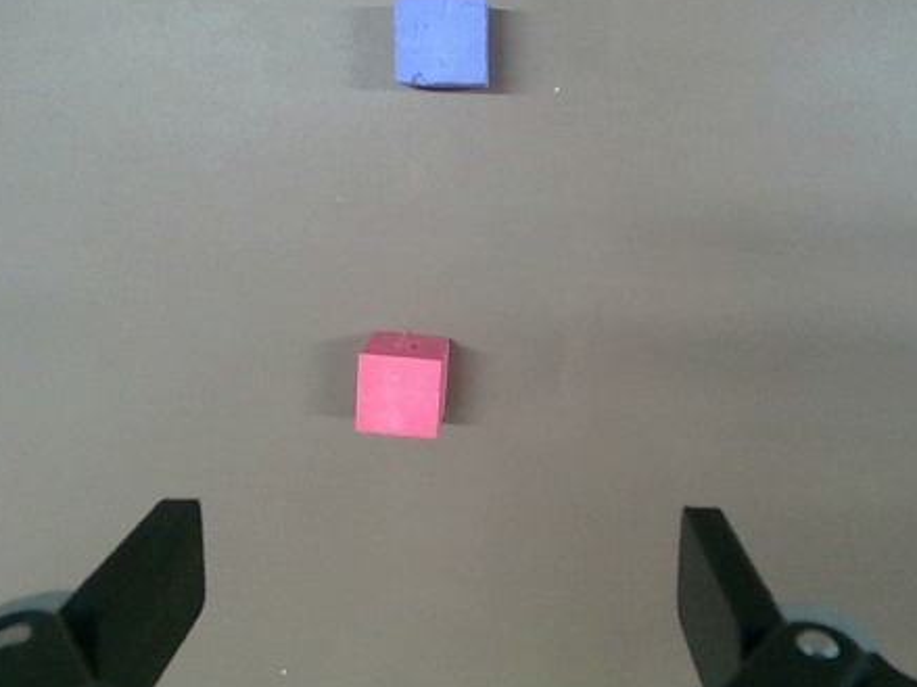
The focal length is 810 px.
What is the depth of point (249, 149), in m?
0.611
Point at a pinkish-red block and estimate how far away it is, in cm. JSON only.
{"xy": [400, 364], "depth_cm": 57.5}
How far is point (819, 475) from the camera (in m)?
0.635
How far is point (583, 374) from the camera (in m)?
0.629
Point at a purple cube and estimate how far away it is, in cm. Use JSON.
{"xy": [437, 28], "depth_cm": 53.8}
